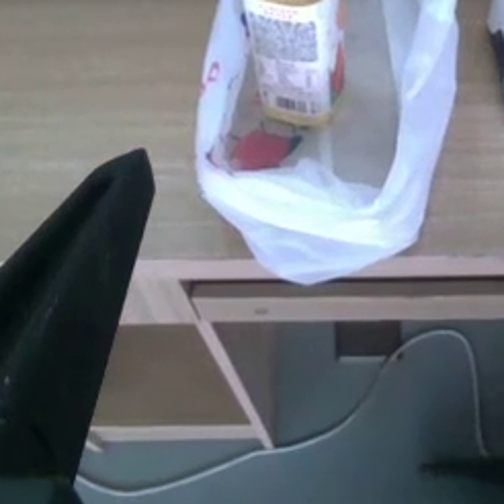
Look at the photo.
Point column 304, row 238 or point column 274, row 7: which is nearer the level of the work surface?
point column 304, row 238
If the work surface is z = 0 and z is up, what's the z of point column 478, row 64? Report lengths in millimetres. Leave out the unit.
0
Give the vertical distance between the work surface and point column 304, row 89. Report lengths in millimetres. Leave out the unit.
46
